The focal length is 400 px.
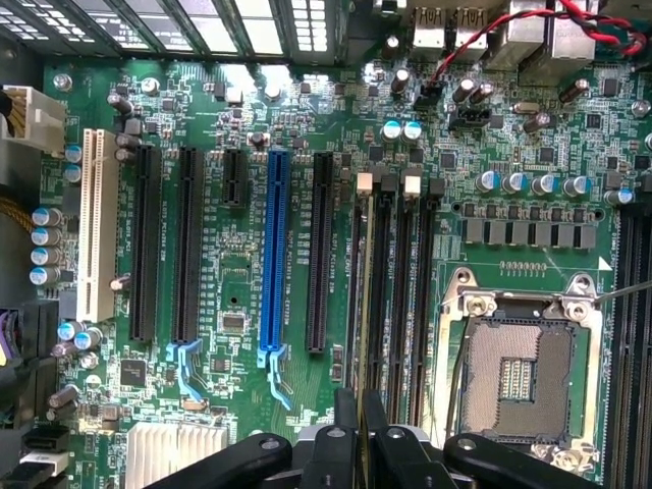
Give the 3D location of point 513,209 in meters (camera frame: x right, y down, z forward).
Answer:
(0.089, -0.019, 0.188)

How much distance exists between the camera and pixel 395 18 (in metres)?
0.171

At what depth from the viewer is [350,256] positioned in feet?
0.623

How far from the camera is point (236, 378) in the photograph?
0.192 metres

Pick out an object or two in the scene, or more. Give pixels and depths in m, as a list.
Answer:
- CPU socket (520,377): 0.189 m

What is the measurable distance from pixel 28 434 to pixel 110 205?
4.63 inches

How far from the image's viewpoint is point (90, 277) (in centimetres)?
17.8

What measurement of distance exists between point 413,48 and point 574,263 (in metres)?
0.124

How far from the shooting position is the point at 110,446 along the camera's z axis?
7.66 inches

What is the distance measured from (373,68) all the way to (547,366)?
16.3 centimetres

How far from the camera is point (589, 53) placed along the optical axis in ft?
0.516

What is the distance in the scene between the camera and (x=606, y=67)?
0.186m

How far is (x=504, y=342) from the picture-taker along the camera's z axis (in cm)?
18.8

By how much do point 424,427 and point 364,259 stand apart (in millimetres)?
85

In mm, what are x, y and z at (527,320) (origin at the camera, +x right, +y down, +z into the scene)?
(95, 34, 188)
